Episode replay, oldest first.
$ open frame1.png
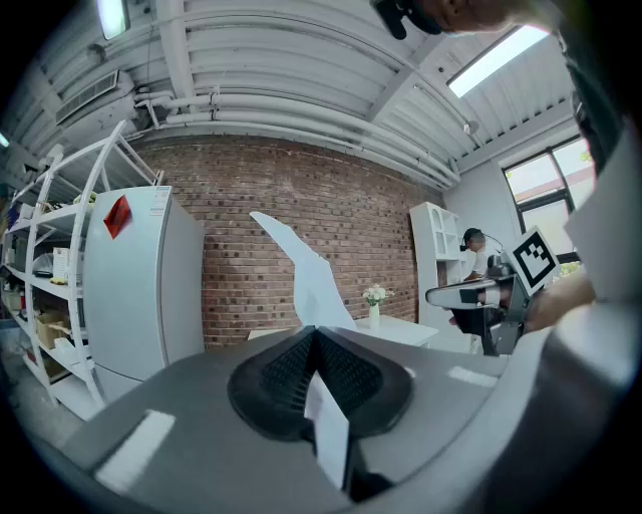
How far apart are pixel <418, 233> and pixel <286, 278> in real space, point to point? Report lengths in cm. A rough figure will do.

About 158 centimeters

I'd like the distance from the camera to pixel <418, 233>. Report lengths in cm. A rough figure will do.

About 161 centimeters

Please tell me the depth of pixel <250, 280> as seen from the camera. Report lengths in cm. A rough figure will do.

About 107 centimeters

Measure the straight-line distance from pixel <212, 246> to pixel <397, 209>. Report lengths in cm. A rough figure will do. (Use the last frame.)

About 202 centimeters

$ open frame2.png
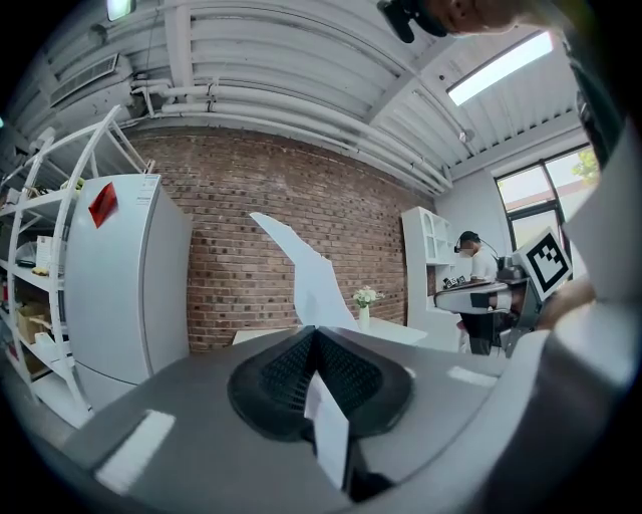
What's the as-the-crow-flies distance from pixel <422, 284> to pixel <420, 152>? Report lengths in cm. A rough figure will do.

About 207 centimeters

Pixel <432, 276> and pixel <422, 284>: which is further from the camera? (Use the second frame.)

Pixel <432, 276>

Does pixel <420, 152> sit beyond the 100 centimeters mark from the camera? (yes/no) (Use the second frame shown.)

Yes

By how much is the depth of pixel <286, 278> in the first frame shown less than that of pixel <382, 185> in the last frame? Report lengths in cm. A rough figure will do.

67 centimeters

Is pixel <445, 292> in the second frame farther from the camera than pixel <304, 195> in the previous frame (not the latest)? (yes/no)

No

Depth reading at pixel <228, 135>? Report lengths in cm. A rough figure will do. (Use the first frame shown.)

About 117 centimeters

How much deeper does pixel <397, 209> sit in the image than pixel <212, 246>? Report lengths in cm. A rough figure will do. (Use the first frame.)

About 74 centimeters

